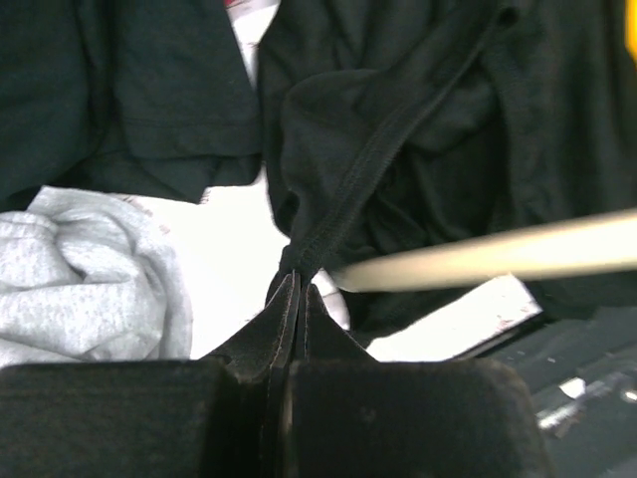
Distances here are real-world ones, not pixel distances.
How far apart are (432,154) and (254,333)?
16.2 cm

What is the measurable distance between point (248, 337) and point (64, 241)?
0.180 meters

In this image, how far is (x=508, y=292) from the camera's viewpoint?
27.2 centimetres

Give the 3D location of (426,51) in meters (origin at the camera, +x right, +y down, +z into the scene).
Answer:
(0.055, -0.100, 0.201)

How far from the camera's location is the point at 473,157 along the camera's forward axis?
219 mm

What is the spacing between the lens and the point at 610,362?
0.284 metres

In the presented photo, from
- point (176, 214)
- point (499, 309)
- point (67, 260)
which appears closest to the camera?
point (67, 260)

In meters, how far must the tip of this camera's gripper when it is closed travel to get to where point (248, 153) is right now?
0.112

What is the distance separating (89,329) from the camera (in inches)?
8.32

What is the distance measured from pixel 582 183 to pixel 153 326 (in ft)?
0.897

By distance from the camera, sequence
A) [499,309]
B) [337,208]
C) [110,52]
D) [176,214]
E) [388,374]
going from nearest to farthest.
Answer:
[388,374], [337,208], [110,52], [176,214], [499,309]

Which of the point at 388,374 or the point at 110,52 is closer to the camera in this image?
the point at 388,374

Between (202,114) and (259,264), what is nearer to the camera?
(202,114)

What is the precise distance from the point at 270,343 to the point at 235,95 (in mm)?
158

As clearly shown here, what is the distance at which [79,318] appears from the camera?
21.0cm

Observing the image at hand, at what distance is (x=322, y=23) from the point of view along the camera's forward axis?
22.0cm

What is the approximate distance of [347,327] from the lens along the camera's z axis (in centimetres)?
26.3

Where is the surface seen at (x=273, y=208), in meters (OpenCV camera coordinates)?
(-0.029, -0.021, 0.233)

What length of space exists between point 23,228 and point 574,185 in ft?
1.044

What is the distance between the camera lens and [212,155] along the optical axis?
228 millimetres

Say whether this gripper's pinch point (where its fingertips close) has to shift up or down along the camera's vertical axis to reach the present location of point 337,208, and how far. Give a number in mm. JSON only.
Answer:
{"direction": "up", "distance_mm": 33}

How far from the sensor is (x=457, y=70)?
19.3 centimetres

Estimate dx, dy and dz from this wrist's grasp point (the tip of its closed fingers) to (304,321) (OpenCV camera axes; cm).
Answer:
(0.2, 0.2, -4.5)

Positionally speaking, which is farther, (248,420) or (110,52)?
(110,52)

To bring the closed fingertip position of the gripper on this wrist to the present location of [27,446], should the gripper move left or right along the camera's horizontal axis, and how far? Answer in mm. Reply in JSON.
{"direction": "left", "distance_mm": 17}

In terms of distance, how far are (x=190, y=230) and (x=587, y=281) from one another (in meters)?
0.257

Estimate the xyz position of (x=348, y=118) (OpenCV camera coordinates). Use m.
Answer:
(0.015, -0.066, 0.205)
